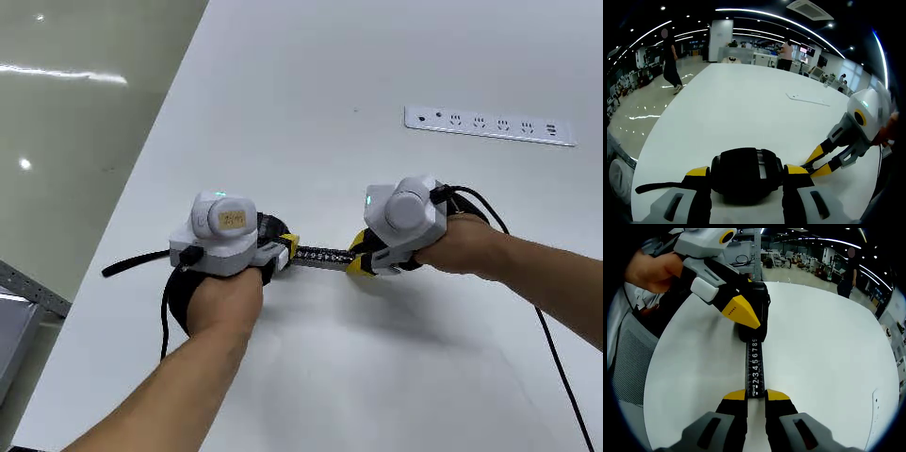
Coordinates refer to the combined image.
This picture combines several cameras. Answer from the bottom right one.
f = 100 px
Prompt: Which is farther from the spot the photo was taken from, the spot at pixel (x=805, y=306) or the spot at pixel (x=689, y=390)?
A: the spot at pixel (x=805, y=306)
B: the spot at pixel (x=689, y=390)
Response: A

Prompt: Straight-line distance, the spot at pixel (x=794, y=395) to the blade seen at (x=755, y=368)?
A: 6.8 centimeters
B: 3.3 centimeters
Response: A

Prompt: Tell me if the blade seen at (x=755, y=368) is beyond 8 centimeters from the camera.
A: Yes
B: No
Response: A

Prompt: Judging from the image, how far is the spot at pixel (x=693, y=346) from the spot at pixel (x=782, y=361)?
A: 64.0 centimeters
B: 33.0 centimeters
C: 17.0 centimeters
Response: C

